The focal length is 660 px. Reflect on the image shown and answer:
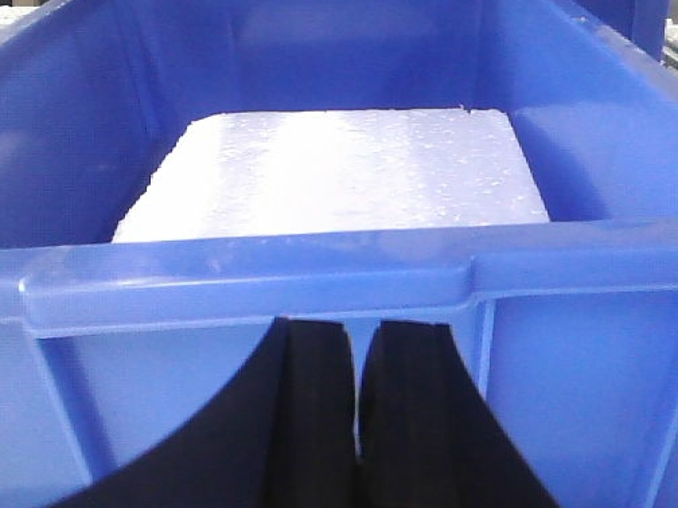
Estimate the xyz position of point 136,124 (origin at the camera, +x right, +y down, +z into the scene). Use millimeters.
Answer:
(-178, -115, 585)

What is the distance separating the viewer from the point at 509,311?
20.3cm

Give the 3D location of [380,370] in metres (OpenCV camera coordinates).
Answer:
(0.006, 0.017, 0.099)

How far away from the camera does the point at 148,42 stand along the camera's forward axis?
0.61 m

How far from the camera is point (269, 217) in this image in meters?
0.38

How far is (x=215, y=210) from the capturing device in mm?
389

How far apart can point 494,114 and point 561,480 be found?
1.000ft

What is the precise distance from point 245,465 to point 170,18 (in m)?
0.59

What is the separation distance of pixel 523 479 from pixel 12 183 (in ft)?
1.16

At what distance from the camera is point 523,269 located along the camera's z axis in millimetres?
182

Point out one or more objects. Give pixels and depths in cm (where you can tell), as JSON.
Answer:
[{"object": "white foam slab", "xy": [342, 176], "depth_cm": 42.2}, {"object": "blue crate", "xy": [328, 312]}]

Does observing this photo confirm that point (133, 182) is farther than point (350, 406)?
Yes

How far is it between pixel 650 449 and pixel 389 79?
0.45 meters

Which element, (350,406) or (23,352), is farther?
(23,352)

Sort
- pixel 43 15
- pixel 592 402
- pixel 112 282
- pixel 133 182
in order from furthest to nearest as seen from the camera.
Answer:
pixel 133 182, pixel 43 15, pixel 592 402, pixel 112 282

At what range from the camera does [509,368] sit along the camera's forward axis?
0.722 ft

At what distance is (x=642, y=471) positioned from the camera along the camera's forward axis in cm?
25.6

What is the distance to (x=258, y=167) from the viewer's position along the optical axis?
1.440 ft
